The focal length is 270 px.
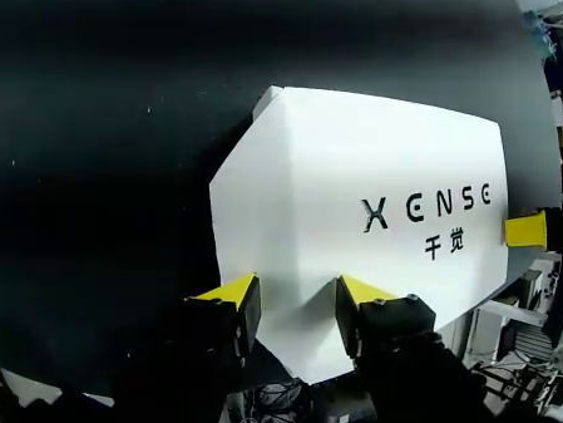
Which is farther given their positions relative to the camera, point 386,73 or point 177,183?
point 386,73

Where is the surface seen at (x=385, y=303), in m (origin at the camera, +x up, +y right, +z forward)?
(-0.032, 0.034, 0.081)

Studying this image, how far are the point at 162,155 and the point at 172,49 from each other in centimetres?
6.3

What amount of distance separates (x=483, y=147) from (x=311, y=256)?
0.510ft

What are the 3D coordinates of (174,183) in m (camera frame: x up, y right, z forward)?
(0.013, -0.055, 0.129)

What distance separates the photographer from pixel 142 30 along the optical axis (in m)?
0.115

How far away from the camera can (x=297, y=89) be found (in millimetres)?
106

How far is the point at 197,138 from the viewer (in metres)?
0.131

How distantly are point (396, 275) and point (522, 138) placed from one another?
325mm

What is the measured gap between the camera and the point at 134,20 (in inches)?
4.42

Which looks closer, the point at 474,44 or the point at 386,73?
the point at 386,73

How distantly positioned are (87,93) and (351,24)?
18.5 cm

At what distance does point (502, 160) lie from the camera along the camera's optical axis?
16.0 cm

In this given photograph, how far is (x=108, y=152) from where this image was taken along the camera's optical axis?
117 mm

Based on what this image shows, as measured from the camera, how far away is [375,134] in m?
0.119

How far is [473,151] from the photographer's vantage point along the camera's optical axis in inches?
5.73

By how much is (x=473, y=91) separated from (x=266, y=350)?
0.300m

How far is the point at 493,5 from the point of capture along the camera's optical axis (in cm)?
24.2

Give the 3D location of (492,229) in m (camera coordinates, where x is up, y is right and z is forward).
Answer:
(-0.019, 0.164, 0.160)

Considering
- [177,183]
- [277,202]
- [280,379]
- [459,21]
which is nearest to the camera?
[277,202]

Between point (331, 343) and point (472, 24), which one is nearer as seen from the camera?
point (331, 343)

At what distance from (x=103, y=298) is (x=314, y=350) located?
116 mm

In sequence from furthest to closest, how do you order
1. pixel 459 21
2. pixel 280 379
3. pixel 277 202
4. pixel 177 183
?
pixel 459 21
pixel 280 379
pixel 177 183
pixel 277 202
